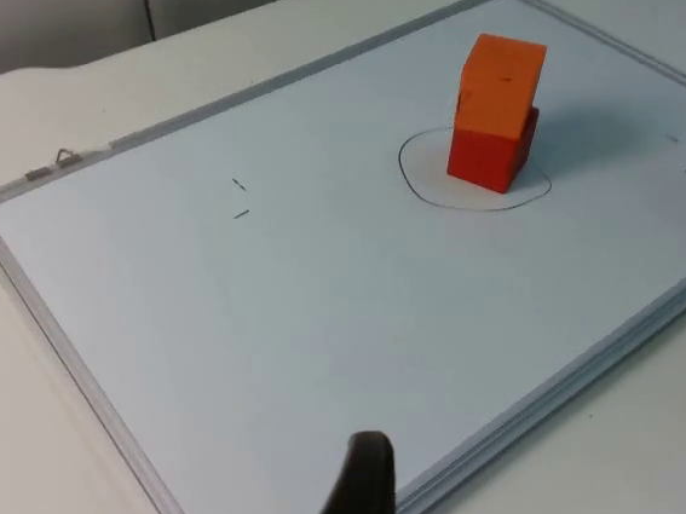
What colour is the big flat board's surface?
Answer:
White
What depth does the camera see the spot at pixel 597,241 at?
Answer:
about 21.5 inches
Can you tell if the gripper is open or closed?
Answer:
No, it isn't clear
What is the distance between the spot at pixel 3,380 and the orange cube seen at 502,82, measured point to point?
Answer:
about 15.0 inches
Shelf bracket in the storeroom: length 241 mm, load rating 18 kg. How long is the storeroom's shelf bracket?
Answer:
The shelf bracket is 241 mm long.
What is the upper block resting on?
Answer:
Another block, a red one
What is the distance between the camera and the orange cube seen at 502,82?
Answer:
about 20.3 inches
